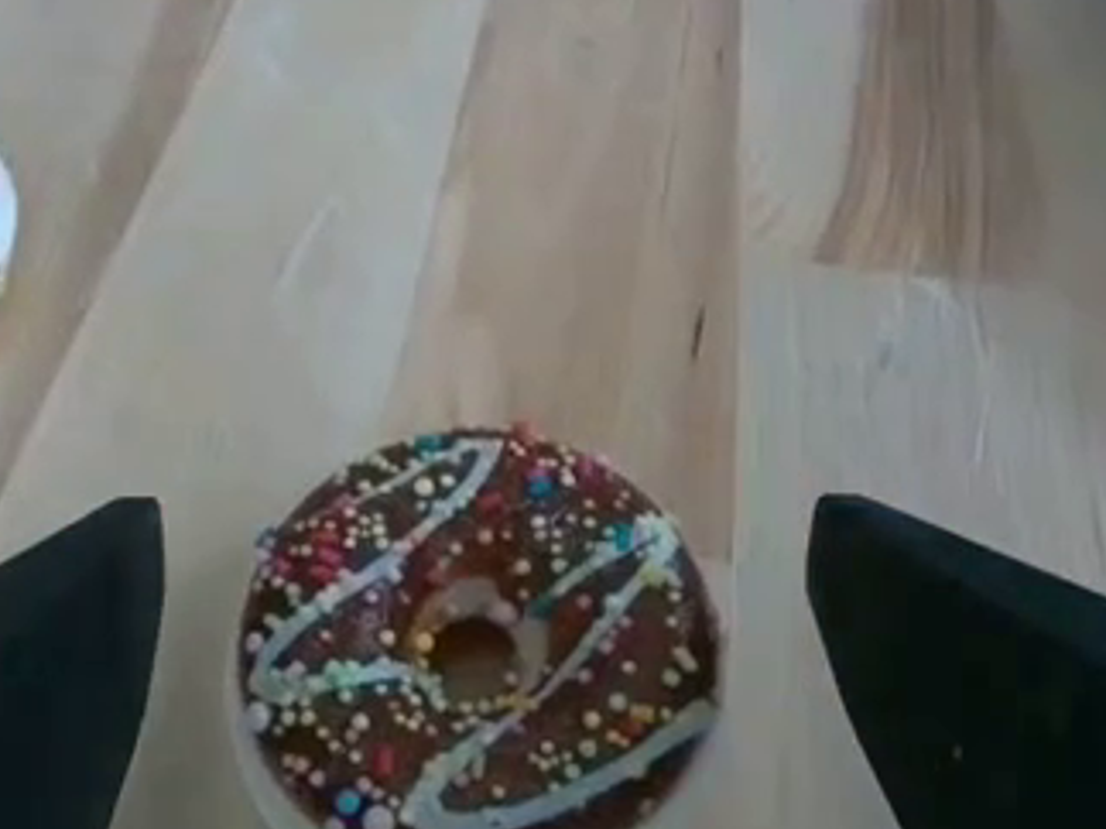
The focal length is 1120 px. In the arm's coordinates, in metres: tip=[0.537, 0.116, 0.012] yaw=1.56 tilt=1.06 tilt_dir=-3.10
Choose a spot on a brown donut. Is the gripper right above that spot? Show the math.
Brown donut: at (477, 542)
Spot straight below the gripper: (516, 556)
Gap right in the picture ≈ -0.004 m
Gap up in the picture ≈ 0.002 m
Picture right, in the arm's axes = (cos(yaw), sin(yaw)) = (cos(1.56), sin(1.56)) = (0.011, 1.000)
Picture up, in the arm's axes = (-sin(yaw), cos(yaw)) = (-1.000, 0.011)
Move = gap right × picture right + gap up × picture up = -0.004 × (0.011, 1.000) + 0.002 × (-1.000, 0.011) = (-0.002, -0.004) m
Goal = tip + move = (0.537, 0.116) + (-0.002, -0.004) = (0.535, 0.112) m
Distance to move = √((-0.002)² + (-0.004)²) = 0.004 m
Lined up (within 0.02 m)? 0.004 < 0.02, so yes
